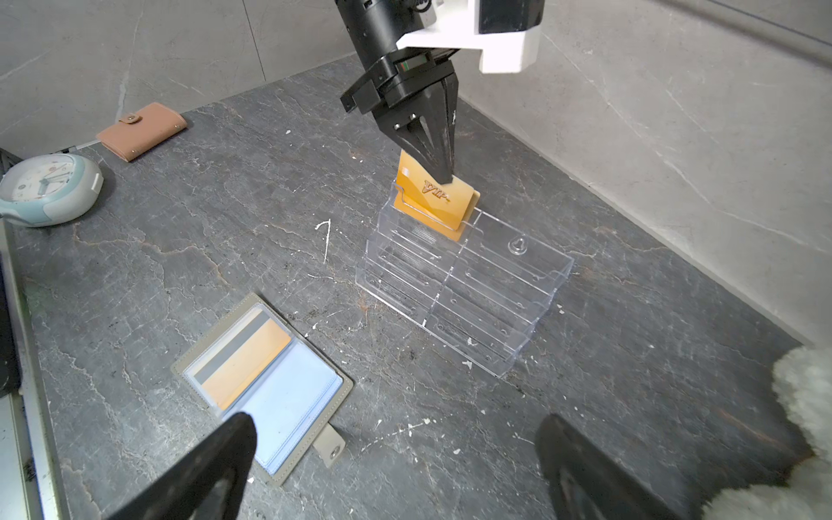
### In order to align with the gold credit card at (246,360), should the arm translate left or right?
left

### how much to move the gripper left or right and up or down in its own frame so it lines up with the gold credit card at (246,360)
163 millimeters left; 135 millimeters down

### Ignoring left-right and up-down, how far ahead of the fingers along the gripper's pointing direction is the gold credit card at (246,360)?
165 millimeters

